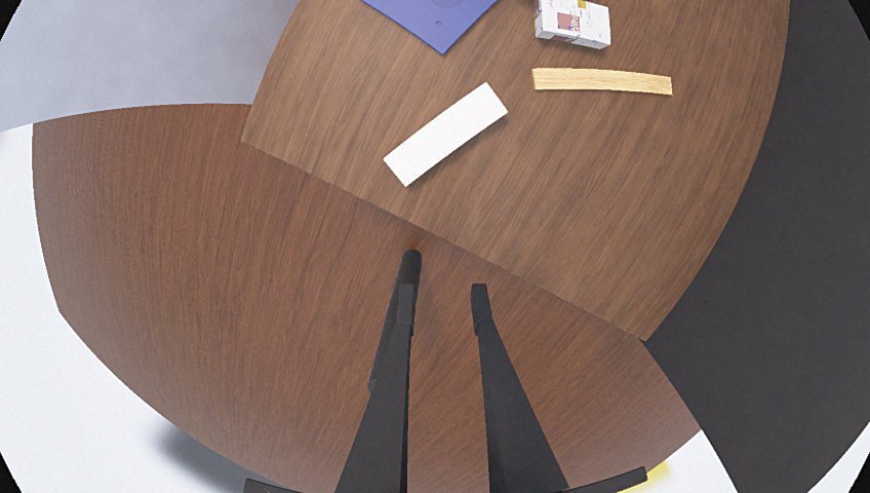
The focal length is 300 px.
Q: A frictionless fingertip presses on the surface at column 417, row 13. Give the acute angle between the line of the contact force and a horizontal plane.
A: Around 90°
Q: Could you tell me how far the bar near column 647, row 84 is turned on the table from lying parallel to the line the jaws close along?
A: Around 9°
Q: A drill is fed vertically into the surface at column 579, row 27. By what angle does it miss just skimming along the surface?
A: Around 90°
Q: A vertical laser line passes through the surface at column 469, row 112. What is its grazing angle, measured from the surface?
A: Around 90°
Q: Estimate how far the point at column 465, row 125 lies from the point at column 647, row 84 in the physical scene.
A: Around 35 centimeters
